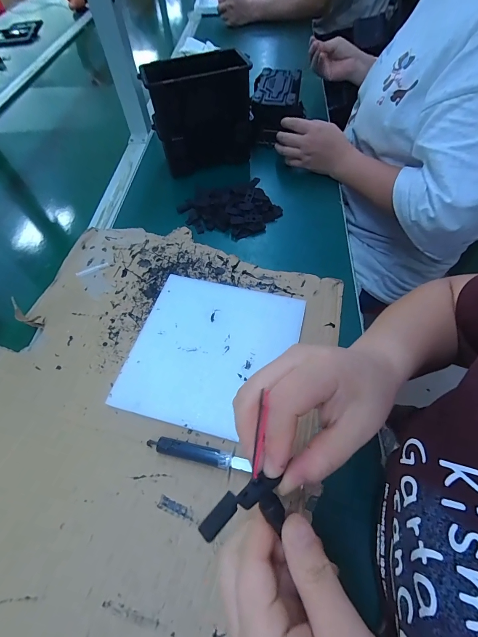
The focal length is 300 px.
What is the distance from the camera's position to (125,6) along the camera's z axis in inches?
60.46

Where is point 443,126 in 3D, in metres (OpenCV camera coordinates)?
(0.271, -0.254, 0.401)

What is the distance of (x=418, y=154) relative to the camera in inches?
17.92

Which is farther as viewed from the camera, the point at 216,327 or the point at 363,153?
the point at 363,153

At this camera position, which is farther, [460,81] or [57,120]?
[57,120]

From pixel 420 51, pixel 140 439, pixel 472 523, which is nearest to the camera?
pixel 472 523

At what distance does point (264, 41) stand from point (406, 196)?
0.978m

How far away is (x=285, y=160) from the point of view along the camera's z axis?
1.900 ft

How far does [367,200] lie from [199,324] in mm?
407

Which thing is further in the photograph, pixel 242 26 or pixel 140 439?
pixel 242 26

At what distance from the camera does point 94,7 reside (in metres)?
0.528

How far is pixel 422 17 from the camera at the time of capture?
1.453 feet

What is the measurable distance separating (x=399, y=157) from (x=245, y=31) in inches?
35.80

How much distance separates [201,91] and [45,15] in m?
1.419

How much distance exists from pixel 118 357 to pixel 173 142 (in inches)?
15.30

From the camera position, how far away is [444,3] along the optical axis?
15.58 inches

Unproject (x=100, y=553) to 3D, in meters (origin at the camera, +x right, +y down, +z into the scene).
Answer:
(-0.122, 0.209, 0.268)

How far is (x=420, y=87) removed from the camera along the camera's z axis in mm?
423

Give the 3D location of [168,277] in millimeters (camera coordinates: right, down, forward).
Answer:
(-104, -60, 445)

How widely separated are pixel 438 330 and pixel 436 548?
16.7 centimetres

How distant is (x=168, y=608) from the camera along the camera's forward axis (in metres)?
0.248

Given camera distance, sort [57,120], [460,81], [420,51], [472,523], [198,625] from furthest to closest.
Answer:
1. [57,120]
2. [420,51]
3. [460,81]
4. [198,625]
5. [472,523]

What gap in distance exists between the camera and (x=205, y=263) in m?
0.471
